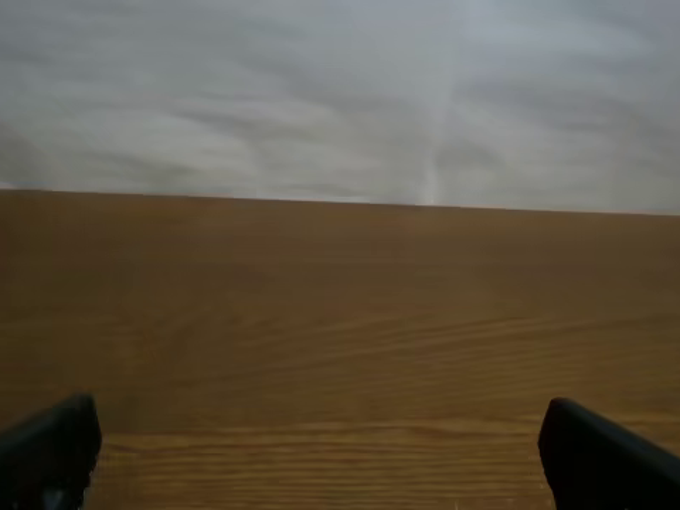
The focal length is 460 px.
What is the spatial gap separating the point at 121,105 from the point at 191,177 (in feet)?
0.40

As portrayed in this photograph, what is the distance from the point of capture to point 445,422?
32.9 centimetres

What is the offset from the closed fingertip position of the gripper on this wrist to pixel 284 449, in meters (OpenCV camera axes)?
(-0.031, 0.089, 0.196)

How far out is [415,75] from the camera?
0.59 m

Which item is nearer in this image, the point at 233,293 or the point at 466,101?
the point at 233,293

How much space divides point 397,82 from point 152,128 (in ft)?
1.05

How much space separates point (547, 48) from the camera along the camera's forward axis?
0.60 metres

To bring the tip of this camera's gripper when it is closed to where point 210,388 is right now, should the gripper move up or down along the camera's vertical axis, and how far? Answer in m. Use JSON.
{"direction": "down", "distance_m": 0.061}

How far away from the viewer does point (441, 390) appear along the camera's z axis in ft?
1.17

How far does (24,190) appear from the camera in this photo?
22.39 inches

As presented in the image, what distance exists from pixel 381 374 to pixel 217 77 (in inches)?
16.19

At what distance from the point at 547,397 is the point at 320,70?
441 millimetres

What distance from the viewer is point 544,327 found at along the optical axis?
0.45 metres

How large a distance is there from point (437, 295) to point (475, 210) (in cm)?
25.9

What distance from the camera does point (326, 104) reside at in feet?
1.95

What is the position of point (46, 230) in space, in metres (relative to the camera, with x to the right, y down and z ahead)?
(-0.326, -0.027, 0.489)

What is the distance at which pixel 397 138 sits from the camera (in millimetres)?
631

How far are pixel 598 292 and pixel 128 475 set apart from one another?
491mm

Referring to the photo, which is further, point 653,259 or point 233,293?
point 653,259

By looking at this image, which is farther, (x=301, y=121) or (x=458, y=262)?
(x=301, y=121)

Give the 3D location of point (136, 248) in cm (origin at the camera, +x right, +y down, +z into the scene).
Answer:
(-21.8, -0.7, 47.9)

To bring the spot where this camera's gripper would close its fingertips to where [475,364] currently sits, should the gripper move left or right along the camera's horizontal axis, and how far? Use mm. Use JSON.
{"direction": "right", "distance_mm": 117}

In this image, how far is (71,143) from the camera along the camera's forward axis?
0.56 metres

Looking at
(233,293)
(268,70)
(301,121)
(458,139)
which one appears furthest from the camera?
(458,139)

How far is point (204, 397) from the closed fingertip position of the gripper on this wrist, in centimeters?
25.0

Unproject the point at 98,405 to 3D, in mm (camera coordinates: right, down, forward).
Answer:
(-164, 102, 301)

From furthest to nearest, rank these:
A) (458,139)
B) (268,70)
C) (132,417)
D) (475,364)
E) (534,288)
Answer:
(458,139) → (268,70) → (534,288) → (475,364) → (132,417)
